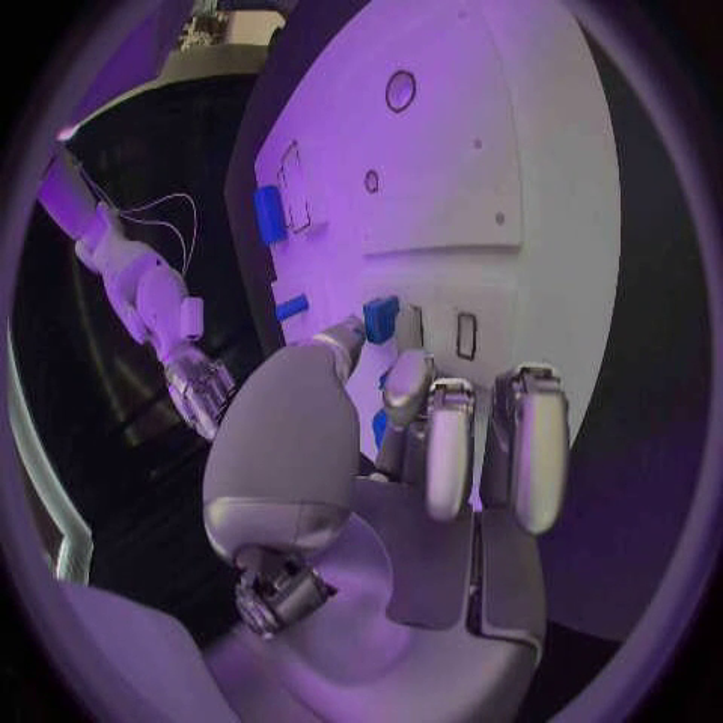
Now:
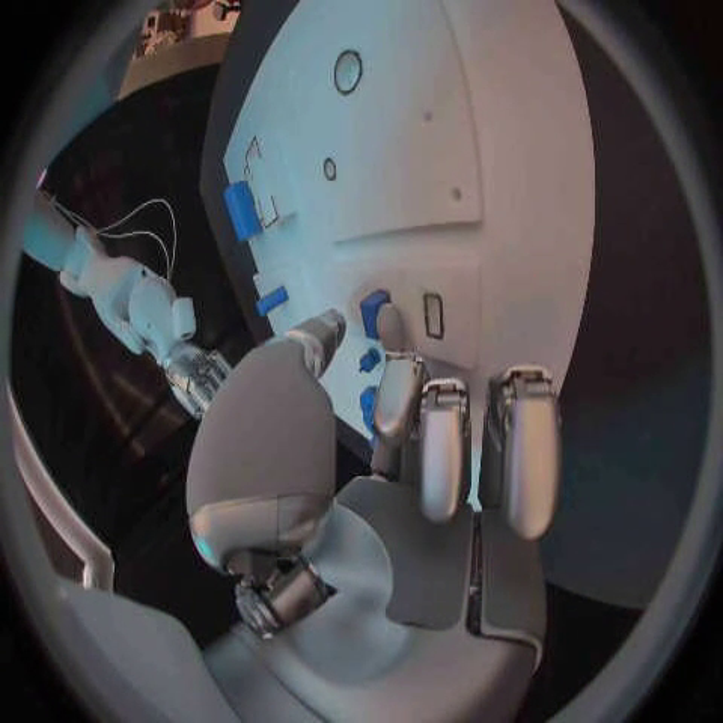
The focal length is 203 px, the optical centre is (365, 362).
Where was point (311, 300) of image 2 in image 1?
[332, 311]
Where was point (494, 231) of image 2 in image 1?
[531, 257]
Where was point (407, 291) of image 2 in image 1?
[440, 309]
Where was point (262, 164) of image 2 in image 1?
[299, 170]
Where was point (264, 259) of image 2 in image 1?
[285, 266]
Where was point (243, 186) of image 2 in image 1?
[273, 190]
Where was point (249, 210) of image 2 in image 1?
[277, 214]
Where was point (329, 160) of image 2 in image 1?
[372, 172]
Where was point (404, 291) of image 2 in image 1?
[437, 309]
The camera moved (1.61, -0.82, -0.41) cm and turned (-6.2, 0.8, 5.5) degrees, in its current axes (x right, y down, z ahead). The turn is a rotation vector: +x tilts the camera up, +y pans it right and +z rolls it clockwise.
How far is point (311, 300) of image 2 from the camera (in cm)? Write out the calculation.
In image 1: (332, 311)
Lens distortion: too large to triangulate
Estimated depth ≈ 21.2 cm
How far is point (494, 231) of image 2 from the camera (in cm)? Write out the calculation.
In image 1: (531, 257)
Lens distortion: too large to triangulate
Estimated depth ≈ 7.4 cm
